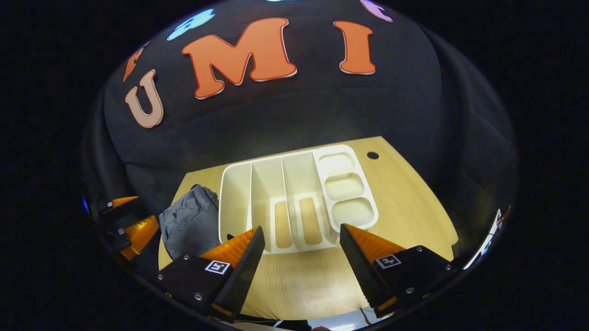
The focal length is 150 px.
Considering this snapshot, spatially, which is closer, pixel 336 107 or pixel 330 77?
pixel 330 77

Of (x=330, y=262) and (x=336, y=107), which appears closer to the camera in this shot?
(x=330, y=262)

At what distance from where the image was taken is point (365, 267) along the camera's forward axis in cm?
6.5

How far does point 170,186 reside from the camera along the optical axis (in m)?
0.66

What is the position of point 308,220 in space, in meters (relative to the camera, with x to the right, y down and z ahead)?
(0.040, 0.176, 0.419)

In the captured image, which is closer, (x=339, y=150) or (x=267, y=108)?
(x=339, y=150)

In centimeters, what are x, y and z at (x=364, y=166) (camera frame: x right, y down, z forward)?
(27.5, -1.1, 54.7)

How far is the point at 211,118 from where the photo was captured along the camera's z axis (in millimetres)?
469

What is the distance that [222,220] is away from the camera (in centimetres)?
30.1

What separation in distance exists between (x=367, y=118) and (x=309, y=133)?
276mm

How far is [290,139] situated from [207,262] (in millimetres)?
594

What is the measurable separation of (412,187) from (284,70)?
0.65 metres

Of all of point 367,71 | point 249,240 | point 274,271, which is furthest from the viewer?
point 367,71

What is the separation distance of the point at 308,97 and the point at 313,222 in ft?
1.55

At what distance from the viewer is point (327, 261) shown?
311 mm

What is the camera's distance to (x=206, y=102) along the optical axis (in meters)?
0.40

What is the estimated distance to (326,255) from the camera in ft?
1.07

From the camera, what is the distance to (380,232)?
1.104ft

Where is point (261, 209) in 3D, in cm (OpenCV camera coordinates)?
(-9.8, 13.2, 40.1)

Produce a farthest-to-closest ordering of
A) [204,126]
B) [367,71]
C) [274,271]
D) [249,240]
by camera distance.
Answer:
[204,126]
[367,71]
[274,271]
[249,240]

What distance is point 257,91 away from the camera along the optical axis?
0.42 meters

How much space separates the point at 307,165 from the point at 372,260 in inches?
13.07

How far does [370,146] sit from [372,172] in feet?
0.62
